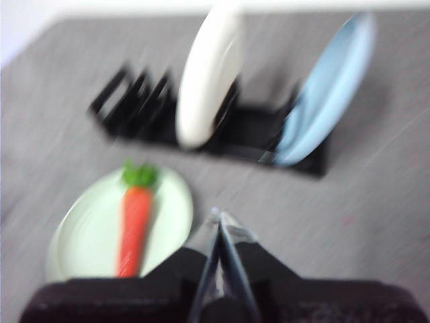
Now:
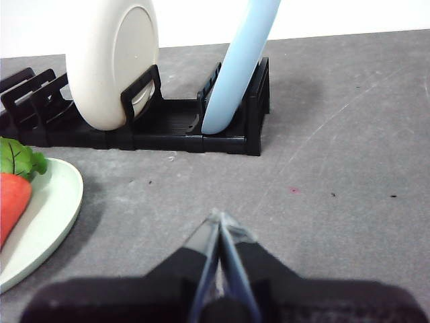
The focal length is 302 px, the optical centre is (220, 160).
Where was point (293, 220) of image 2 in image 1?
[345, 251]
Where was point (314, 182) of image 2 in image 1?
[366, 215]
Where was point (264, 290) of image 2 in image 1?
on the gripper
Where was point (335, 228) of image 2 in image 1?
[377, 263]
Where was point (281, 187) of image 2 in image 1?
[338, 217]
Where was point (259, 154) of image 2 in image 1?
[321, 178]
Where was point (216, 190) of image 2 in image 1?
[285, 213]
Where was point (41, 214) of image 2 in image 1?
[159, 218]
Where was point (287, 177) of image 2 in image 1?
[344, 207]
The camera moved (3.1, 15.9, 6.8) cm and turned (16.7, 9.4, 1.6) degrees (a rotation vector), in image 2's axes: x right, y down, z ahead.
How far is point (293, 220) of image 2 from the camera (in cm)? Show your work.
Same point in image 1: (345, 251)
Lens distortion: small
Without the rotation = (345, 251) rotated by (-16.7, -9.4, -1.6) degrees = (307, 347)
Shift in y = 347 - 220 = 127 px
Pixels from centre = 347 - 160 = 187 px
Depth = (focal length * move down - pixels from centre * move ahead) / shift = (302 * 15.9 - 187 * 6.8) / 127 = (4801.8 - 1271.6) / 127 = 3530.2 / 127 = 27.8 cm
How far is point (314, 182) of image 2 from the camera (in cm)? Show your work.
Same point in image 1: (366, 215)
Lens distortion: small
Without the rotation = (366, 215) rotated by (-16.7, -9.4, -1.6) degrees = (322, 303)
Shift in y = 303 - 182 = 121 px
Pixels from centre = 303 - 160 = 143 px
Depth = (focal length * move down - pixels from centre * move ahead) / shift = (302 * 15.9 - 143 * 6.8) / 121 = (4801.8 - 972.4) / 121 = 3829.4 / 121 = 31.6 cm
